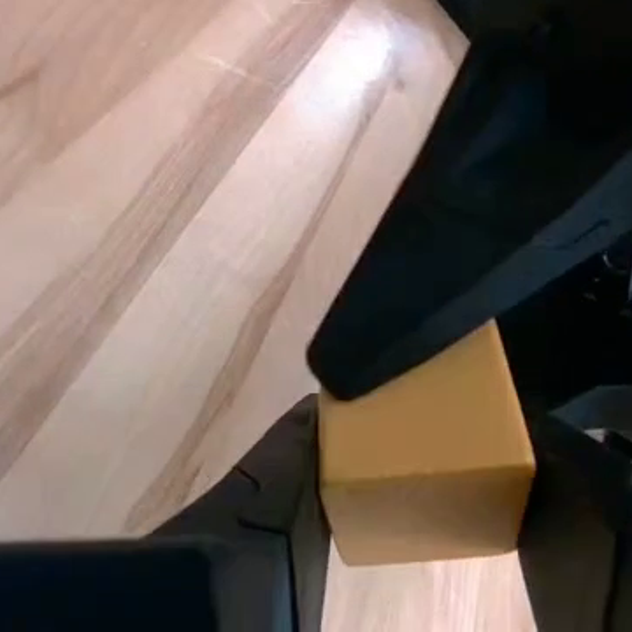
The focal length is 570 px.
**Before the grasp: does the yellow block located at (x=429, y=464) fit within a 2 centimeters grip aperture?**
No

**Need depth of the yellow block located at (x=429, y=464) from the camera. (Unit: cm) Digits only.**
8.0

